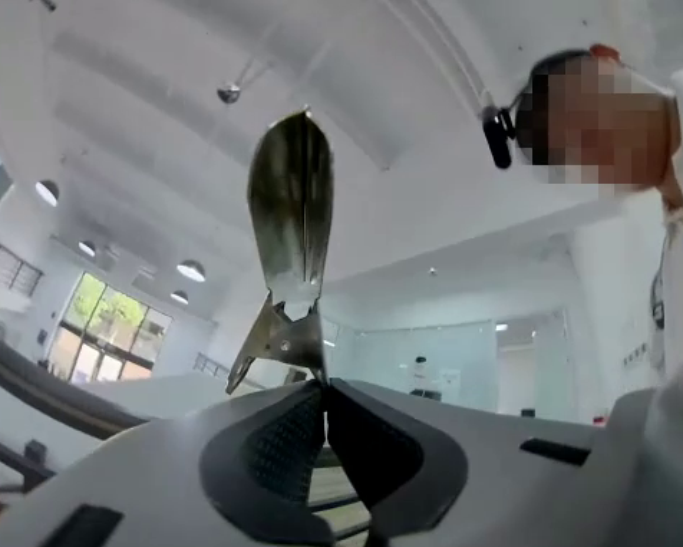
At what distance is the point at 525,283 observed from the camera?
2.52 m

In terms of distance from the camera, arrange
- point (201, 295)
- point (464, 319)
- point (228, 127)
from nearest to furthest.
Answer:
point (228, 127) → point (464, 319) → point (201, 295)

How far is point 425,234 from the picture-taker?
62.14 inches

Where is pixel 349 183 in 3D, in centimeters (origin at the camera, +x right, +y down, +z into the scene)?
(11.9, -124.6, 285.0)

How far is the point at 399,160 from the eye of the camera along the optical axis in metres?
2.33

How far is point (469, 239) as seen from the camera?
128.6 centimetres

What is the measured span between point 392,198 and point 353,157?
2.730 feet

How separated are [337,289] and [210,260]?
4374 millimetres

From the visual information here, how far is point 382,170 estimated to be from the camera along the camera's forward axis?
247.6 cm

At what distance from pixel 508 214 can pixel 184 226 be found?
5.45 m

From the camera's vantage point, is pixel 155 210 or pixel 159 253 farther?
pixel 159 253

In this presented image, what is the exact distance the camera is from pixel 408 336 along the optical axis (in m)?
3.52

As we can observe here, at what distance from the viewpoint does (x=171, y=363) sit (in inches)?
208.44

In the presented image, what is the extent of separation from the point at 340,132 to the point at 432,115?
3.277 feet

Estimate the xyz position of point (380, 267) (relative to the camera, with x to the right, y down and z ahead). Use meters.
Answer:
(0.330, -0.048, 1.793)

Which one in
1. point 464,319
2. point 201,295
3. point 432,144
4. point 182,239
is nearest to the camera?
point 432,144

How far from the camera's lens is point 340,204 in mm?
2933

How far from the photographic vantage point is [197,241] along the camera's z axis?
14.831ft

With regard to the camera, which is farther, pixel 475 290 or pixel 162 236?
pixel 162 236

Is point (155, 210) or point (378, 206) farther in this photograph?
point (155, 210)

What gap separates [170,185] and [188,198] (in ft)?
1.44

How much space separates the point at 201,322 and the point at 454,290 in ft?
23.57

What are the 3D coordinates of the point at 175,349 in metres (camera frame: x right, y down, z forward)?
(-5.186, 2.425, 5.504)
